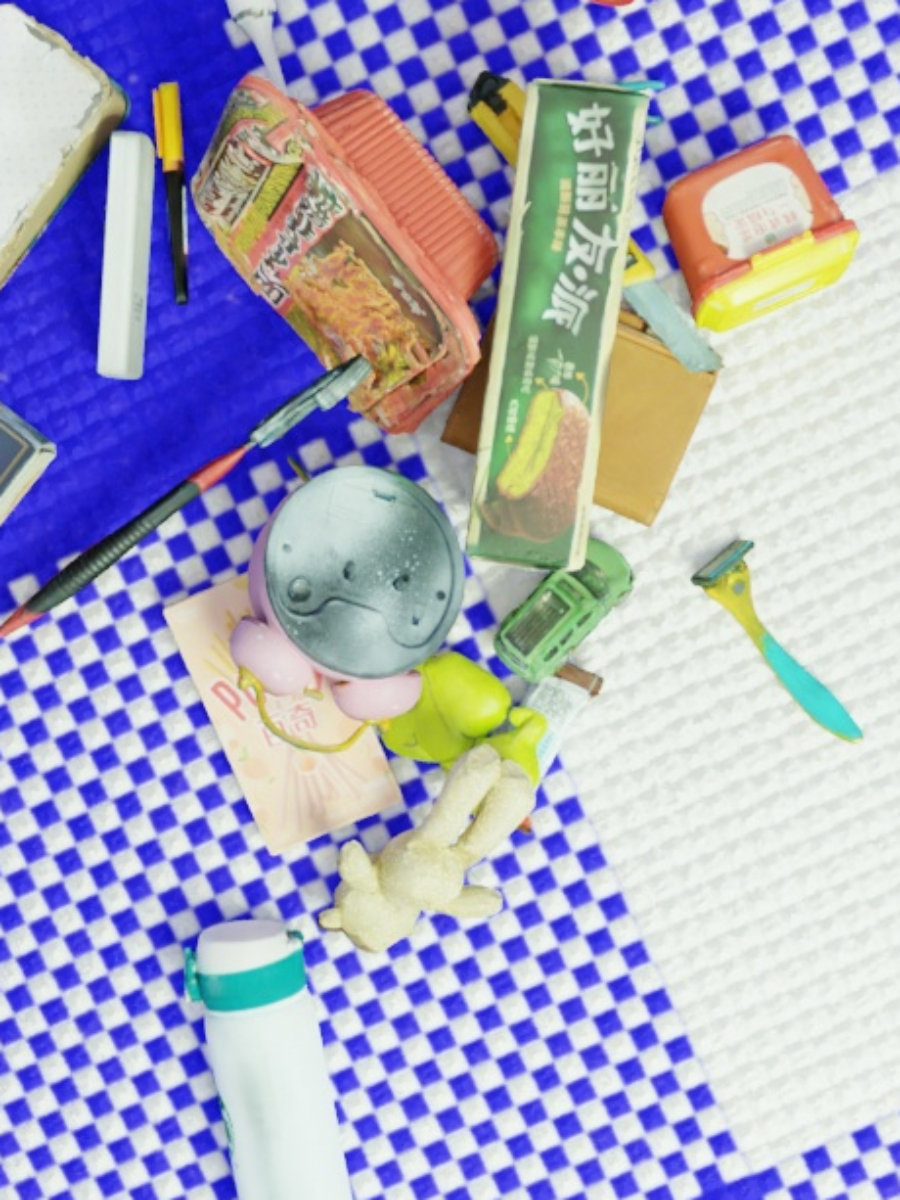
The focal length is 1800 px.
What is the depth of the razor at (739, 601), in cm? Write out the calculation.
Edge pixels: (711, 558), (862, 734)
Physical span parallel to the image plane ≈ 13.1 cm
Span in pixels = √((862 − 711)² + (734 − 558)²) = 232 px
Depth = focal length × physical span ÷ span in pixels = 1800 × 13.1 ÷ 232 = 101.6 cm
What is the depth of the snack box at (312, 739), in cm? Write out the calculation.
Edge pixels: (227, 578), (341, 830)
Physical span parallel to the image plane ≈ 15.9 cm
Span in pixels = √((341 − 227)² + (830 − 578)²) = 277 px
Depth = focal length × physical span ÷ span in pixels = 1800 × 15.9 ÷ 277 = 103.3 cm
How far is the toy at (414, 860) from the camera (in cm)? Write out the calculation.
Edge pixels: (324, 929), (526, 774)
Physical span parallel to the image plane ≈ 14.2 cm
Span in pixels = √((526 − 324)² + (929 − 774)²) = 255 px
Depth = focal length × physical span ÷ span in pixels = 1800 × 14.2 ÷ 255 = 100.2 cm
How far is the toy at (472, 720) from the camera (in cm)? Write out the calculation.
Edge pixels: (379, 727), (540, 755)
Physical span parallel to the image plane ≈ 9.3 cm
Span in pixels = √((540 − 379)² + (755 − 727)²) = 163 px
Depth = focal length × physical span ÷ span in pixels = 1800 × 9.3 ÷ 163 = 102.7 cm
